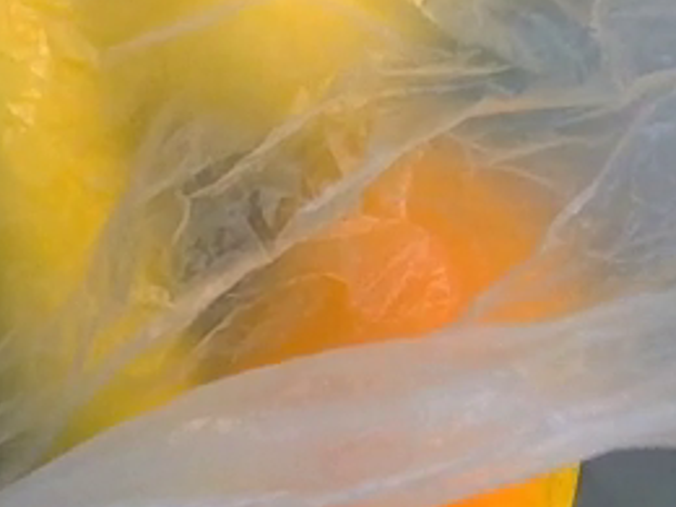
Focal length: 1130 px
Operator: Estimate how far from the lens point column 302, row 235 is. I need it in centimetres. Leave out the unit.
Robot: 19.4
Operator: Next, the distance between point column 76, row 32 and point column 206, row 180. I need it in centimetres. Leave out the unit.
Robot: 3.3
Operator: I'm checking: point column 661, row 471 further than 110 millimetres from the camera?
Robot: Yes
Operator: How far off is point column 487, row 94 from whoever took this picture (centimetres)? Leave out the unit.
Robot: 21.6
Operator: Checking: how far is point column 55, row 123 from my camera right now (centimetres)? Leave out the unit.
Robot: 18.3
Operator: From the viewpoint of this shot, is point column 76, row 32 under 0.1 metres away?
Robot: No
